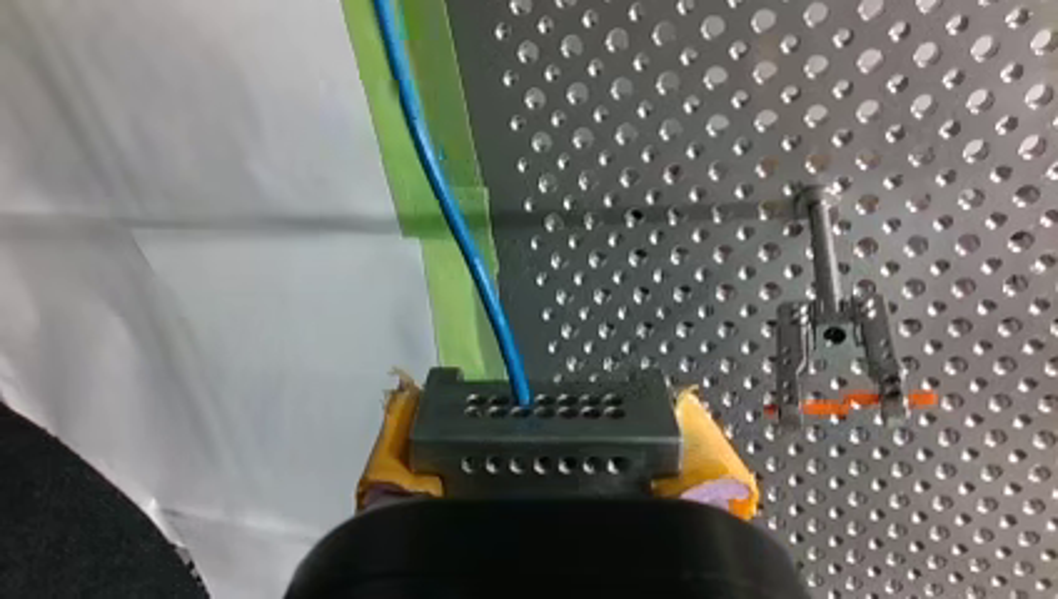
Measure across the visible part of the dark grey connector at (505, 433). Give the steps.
Real size ≈ 4.3 cm
Edge pixels: (410, 433), (677, 433)
Size in the image = 677 − 410 = 267 px
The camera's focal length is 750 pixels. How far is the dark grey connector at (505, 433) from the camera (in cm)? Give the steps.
Depth = focal length × real size ÷ size in the image = 750 × 4.3 ÷ 267 = 12.1 cm
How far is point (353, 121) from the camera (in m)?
0.37
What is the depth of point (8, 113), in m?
0.45
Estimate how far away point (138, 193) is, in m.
0.44
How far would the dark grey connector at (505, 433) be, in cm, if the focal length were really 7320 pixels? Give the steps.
Depth = focal length × real size ÷ size in the image = 7320 × 4.3 ÷ 267 = 117.9 cm
